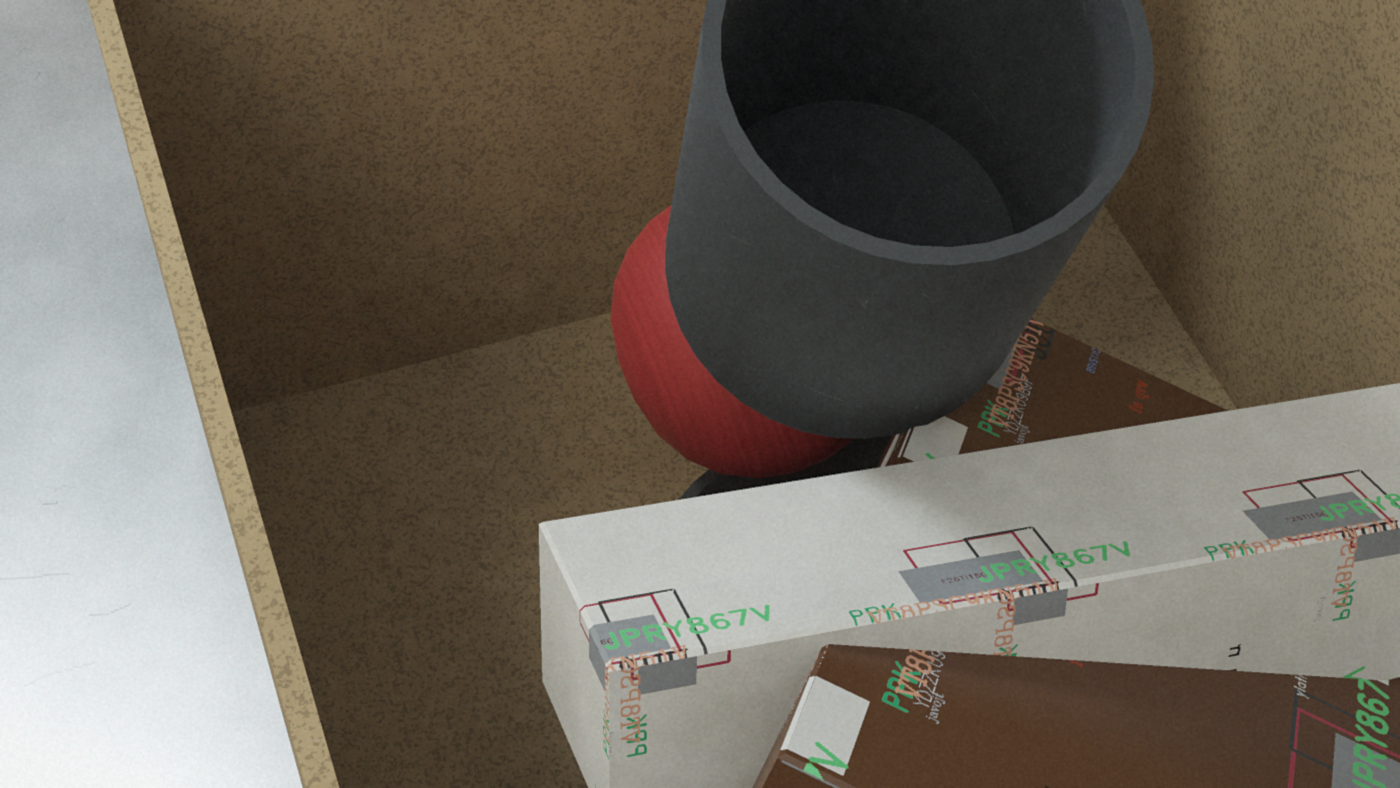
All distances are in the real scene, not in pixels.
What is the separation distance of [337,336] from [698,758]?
0.237 meters

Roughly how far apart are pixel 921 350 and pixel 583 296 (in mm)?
228

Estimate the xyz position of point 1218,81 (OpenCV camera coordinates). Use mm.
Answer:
(127, -76, 561)

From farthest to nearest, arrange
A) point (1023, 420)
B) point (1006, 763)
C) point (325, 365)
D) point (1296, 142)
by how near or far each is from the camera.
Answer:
point (325, 365)
point (1296, 142)
point (1023, 420)
point (1006, 763)

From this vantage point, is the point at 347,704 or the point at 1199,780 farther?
the point at 347,704

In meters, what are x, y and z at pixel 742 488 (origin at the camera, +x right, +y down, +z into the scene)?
(0.010, 0.022, 0.537)

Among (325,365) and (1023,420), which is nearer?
(1023,420)

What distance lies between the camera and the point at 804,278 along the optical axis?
37.6 cm

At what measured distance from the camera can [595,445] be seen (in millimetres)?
592

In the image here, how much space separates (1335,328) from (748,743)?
21.6 centimetres

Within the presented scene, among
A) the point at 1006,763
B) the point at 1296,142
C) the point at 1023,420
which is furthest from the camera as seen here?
the point at 1296,142

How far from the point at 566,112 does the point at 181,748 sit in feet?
0.582

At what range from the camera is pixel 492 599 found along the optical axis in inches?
22.10

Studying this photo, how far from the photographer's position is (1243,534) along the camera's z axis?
0.409 metres

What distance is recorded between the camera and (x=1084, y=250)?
2.085 feet

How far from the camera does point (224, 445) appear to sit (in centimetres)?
37.9

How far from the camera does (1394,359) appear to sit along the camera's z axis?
514 mm

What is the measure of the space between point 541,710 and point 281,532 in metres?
0.085

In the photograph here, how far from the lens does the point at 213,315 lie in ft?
1.873

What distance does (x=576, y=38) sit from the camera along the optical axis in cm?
54.4

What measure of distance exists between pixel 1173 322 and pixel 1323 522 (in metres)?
0.210

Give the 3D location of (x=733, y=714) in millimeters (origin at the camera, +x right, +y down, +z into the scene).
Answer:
(6, 54, 386)
